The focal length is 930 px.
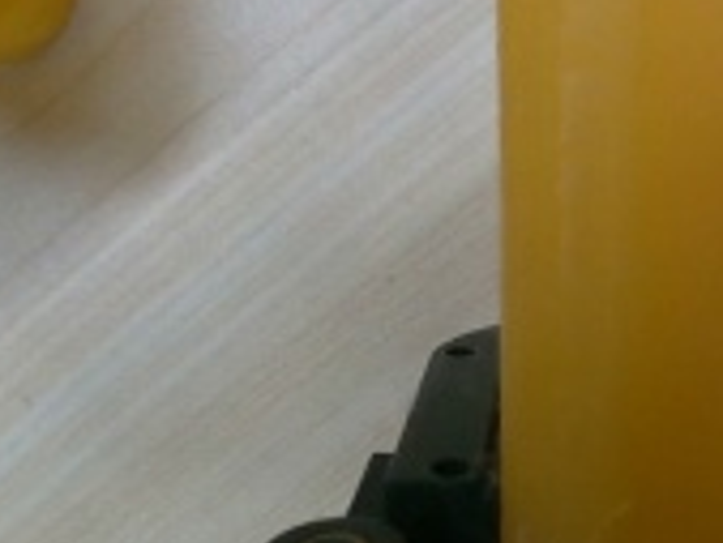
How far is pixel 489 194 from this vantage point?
185mm

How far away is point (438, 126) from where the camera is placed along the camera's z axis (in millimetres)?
185

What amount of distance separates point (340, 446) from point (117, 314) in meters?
0.051

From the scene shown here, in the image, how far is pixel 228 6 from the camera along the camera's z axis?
0.616 feet

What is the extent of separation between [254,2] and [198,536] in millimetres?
108

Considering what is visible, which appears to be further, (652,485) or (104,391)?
(104,391)

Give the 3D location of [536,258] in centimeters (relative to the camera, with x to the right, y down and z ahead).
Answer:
(1.2, -0.1, 6.3)

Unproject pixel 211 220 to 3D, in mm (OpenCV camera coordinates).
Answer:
(-28, -10, 194)

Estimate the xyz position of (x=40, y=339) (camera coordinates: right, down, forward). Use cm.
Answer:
(-6.1, 1.4, 20.2)

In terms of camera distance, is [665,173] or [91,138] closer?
[665,173]

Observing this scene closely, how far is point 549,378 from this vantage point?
0.211 feet

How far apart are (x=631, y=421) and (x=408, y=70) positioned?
0.133 m

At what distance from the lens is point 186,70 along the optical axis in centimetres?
19.1

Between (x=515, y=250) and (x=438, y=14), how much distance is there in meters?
0.126

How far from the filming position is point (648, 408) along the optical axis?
6.0 centimetres

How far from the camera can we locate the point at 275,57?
0.188 meters

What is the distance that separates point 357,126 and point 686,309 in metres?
0.134

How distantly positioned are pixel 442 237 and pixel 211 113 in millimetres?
50

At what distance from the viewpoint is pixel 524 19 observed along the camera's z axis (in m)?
0.062

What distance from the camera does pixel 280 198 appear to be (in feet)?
0.627

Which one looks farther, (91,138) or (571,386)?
(91,138)
